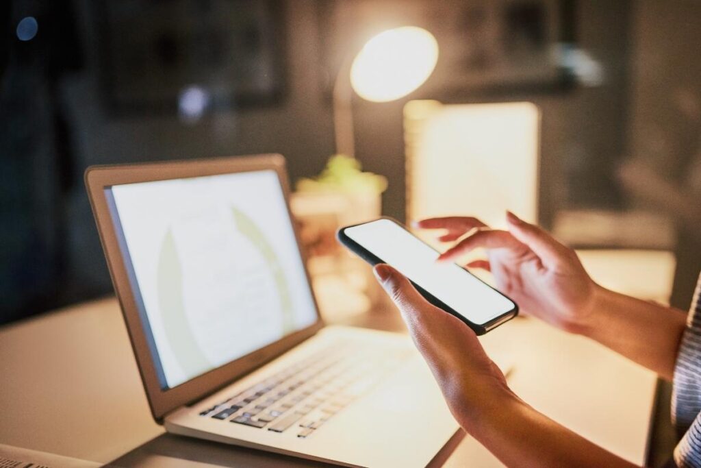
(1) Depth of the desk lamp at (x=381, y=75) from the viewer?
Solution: 44.7 inches.
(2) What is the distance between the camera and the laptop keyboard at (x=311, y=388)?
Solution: 28.5 inches.
